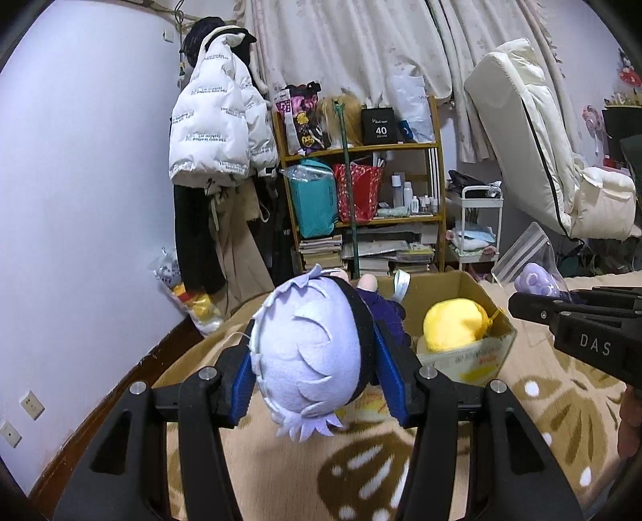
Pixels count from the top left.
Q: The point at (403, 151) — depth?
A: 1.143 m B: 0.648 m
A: A
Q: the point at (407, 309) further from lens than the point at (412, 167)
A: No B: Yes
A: A
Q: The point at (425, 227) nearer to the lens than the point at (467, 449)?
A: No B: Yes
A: A
